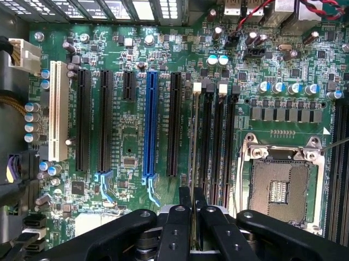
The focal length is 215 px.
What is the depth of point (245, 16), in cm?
17.3
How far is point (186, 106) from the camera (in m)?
0.19
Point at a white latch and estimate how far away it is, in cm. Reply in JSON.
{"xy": [197, 85], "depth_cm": 17.2}
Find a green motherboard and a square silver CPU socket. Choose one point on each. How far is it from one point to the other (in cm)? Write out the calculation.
Green motherboard: at (126, 142), depth ≈ 19.5 cm
Square silver CPU socket: at (281, 191), depth ≈ 18.9 cm
Offset across the image ≈ 14.5 cm
Depth offset = 19.5 − 18.9 = 0.6 cm
Distance = √(offset across the image² + depth offset²) = √(14.5² + 0.6²) = 14.5 cm
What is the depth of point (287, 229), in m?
0.09
